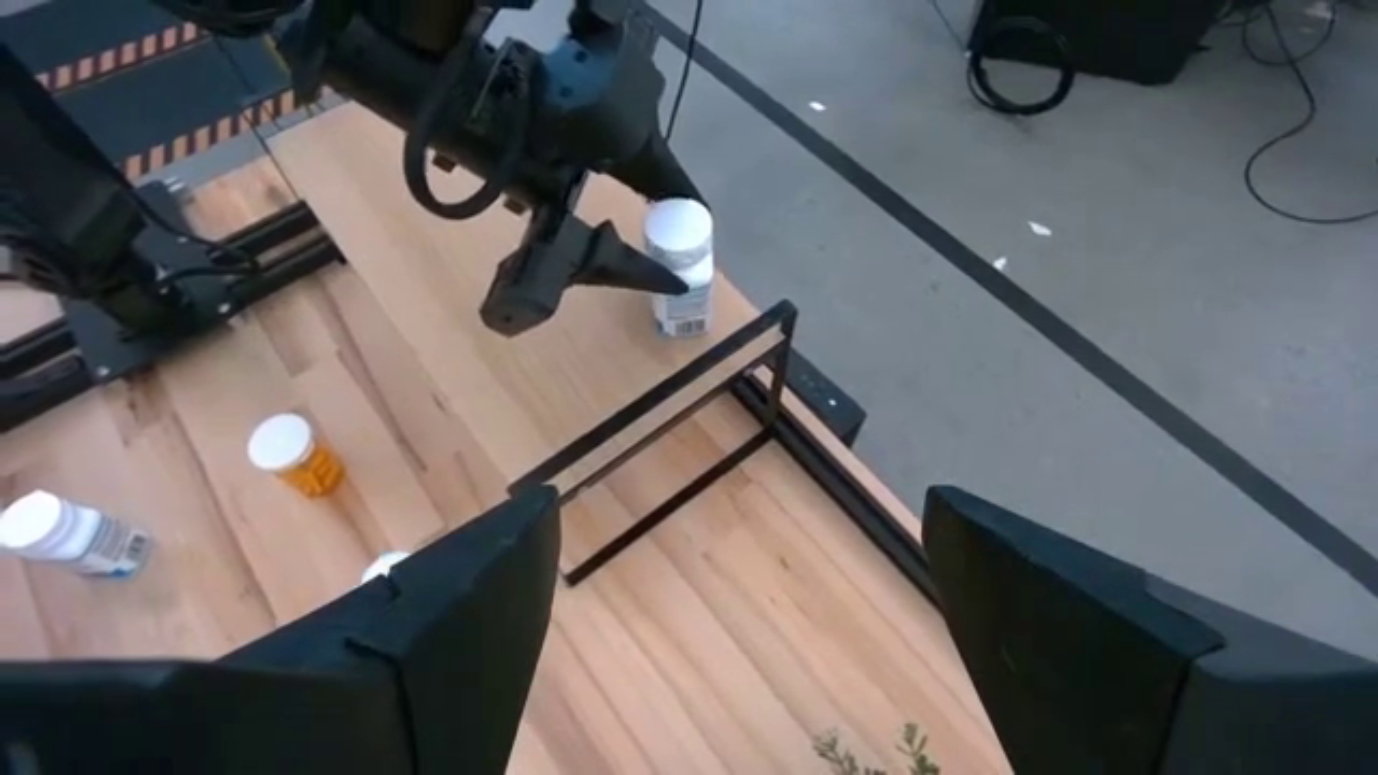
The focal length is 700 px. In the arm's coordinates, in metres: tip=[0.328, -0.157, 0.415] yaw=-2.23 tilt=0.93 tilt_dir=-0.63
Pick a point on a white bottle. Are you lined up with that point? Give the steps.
White bottle: at (683, 270)
Where the gripper would land, going straight down: (722, 760)
Error right in the picture ~ -0.019 m
Error up in the picture ~ 0.236 m
Picture right, in the arm's axes = (cos(yaw), sin(yaw)) = (cos(-2.23), sin(-2.23)) = (-0.612, -0.790)
Picture up, in the arm's axes = (-sin(yaw), cos(yaw)) = (0.790, -0.612)
Move = error right * picture right + error up * picture up = -0.019 * (-0.612, -0.790) + 0.236 * (0.790, -0.612) = (0.198, -0.129) m
New position = tip + move = (0.328, -0.157) + (0.198, -0.129) = (0.526, -0.286) m
Length of the move = sqrt(0.198**2 + (-0.129)**2) = 0.236 m
Lined up (within 0.02 m)? 0.236 >= 0.02, so no
